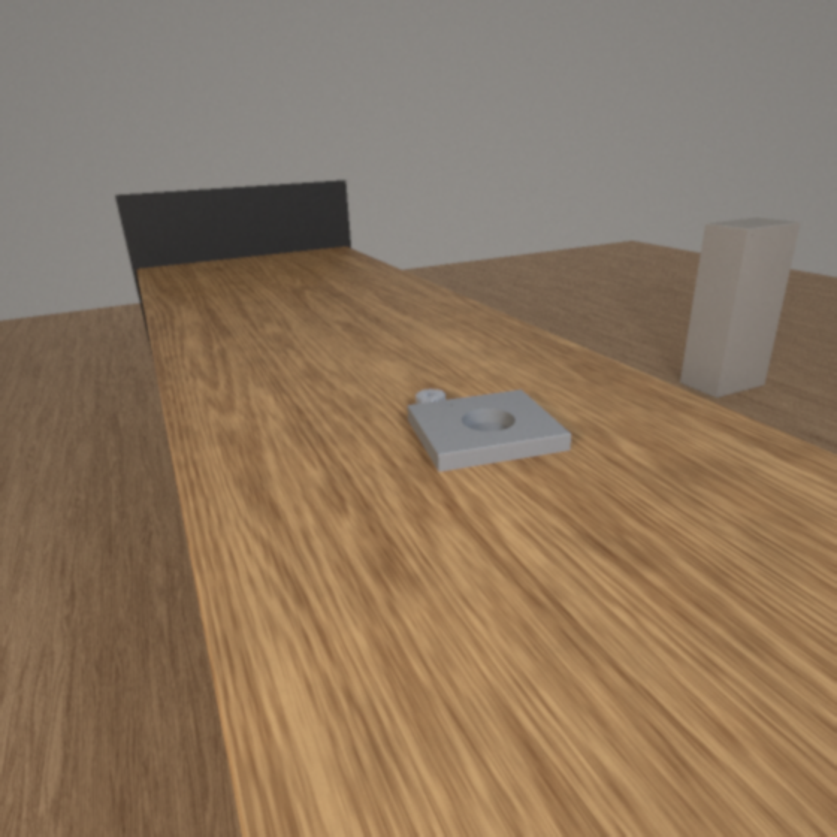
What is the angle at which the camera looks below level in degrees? 25
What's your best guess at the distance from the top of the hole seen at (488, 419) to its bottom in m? 0.015
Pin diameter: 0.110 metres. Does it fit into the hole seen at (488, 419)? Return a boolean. false
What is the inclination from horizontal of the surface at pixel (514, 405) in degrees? 1
